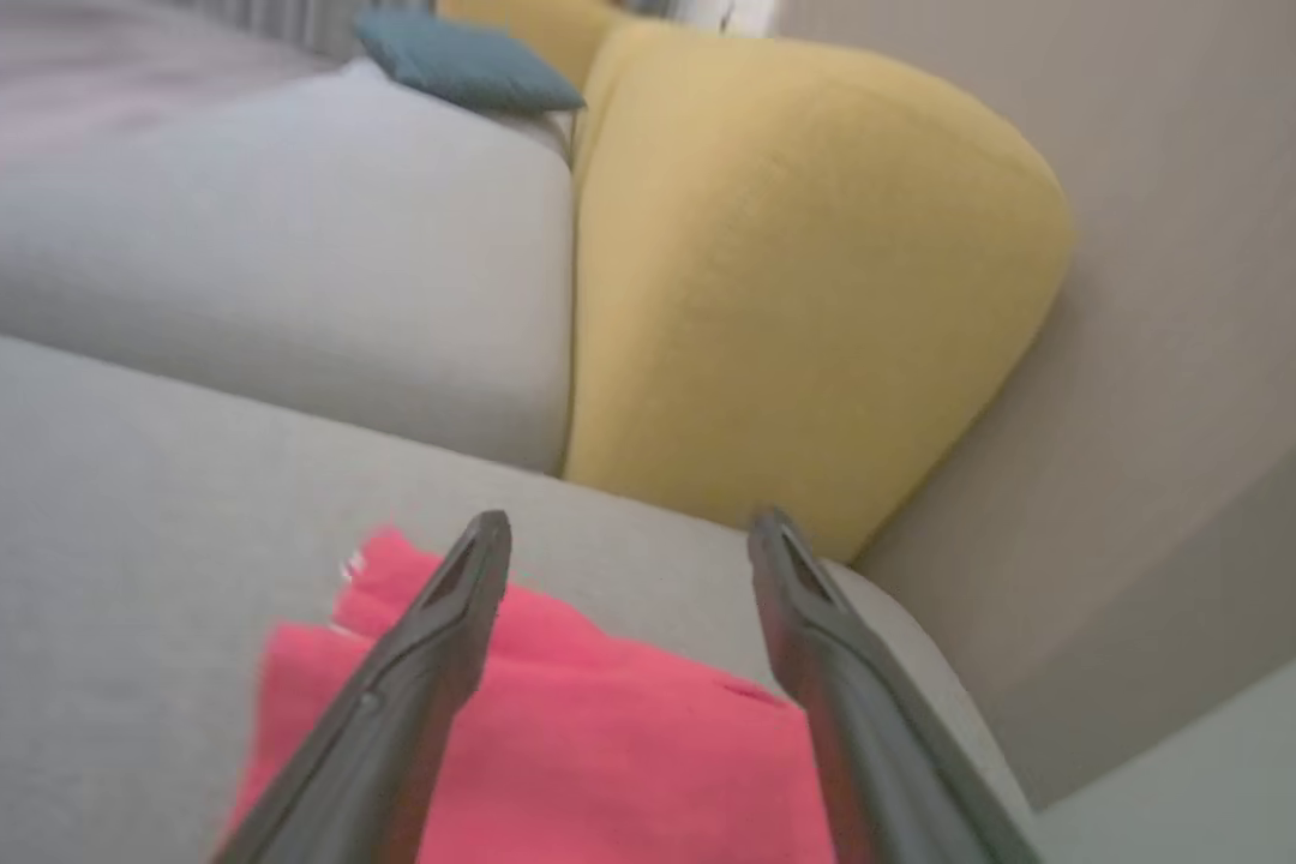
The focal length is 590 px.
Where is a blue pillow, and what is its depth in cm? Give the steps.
Pixel: (457, 61)
Edges: (362, 42), (577, 91)
Span in the image = √((577 − 362)² + (91 − 42)²) = 221 px
Real span ≈ 51.3 cm
Distance from the camera = focal length × real span / span in the image = 590 × 51.3 / 221 = 137.0 cm
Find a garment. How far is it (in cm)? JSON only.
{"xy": [628, 757], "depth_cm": 17.3}
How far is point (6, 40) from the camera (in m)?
1.650
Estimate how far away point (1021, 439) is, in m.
0.484
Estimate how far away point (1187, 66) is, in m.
0.408
